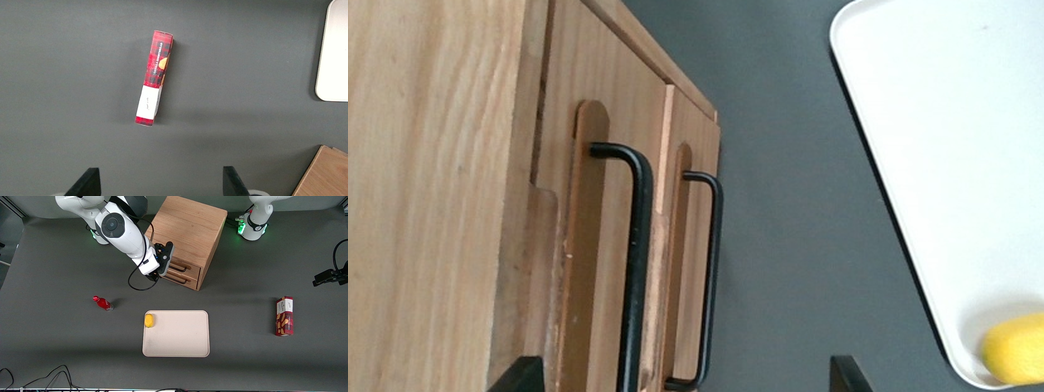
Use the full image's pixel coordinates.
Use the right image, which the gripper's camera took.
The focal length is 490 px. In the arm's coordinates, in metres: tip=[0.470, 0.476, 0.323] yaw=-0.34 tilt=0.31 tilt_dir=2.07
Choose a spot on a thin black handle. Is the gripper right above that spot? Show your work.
Thin black handle: pixel (634, 311)
Where the gripper would land: (784, 275)
Gap right in the image ≈ -0.043 m
Gap up in the image ≈ 0.007 m (measured parallel to the ground, though from here the point appears below the landing spot)
Image right, in the arm's axes = (cos(yaw), sin(yaw)) = (cos(-0.34), sin(-0.34)) = (0.943, -0.333)
Image up, in the arm's axes = (-sin(yaw), cos(yaw)) = (0.333, 0.943)
Move = gap right × image right + gap up × image up = -0.043 × (0.943, -0.333) + 0.007 × (0.333, 0.943) = (-0.038, 0.021) m
New position = tip + move = (0.470, 0.476) + (-0.038, 0.021) = (0.432, 0.497) m
Distance to move = √((-0.038)² + 0.021²) = 0.043 m
Lined up (within 0.02 m)? 0.043 ≥ 0.02, so no
